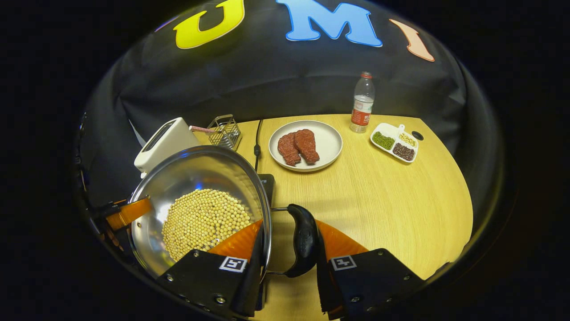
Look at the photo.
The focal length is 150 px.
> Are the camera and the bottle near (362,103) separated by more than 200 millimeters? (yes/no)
yes
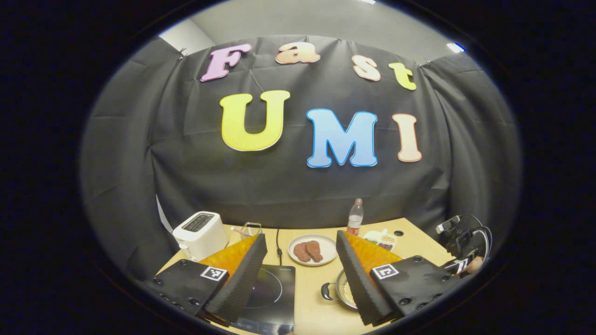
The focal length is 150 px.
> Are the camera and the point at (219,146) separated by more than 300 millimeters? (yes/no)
yes
